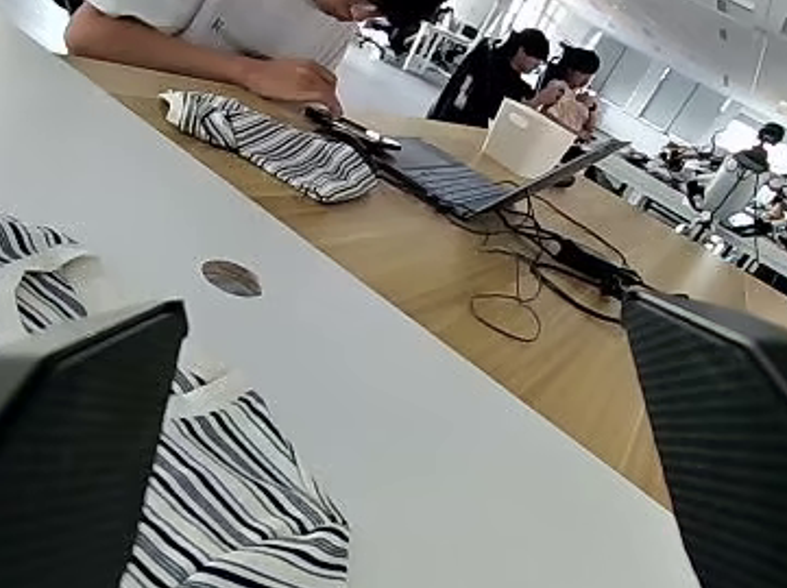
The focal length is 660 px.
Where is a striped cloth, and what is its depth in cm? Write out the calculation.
Location: (321, 166)
Endpoints: (167, 106), (371, 188)
Apparent span = √((371 − 167)² + (188 − 106)²) = 220 px
Physical span ≈ 24.0 cm
Distance from the camera = focal length × physical span ÷ apparent span = 660 × 24.0 ÷ 220 = 72.0 cm
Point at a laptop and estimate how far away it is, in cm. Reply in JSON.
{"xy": [419, 166], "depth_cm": 97.9}
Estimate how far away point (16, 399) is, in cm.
6.4
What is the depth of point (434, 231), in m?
0.80
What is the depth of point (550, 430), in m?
0.48
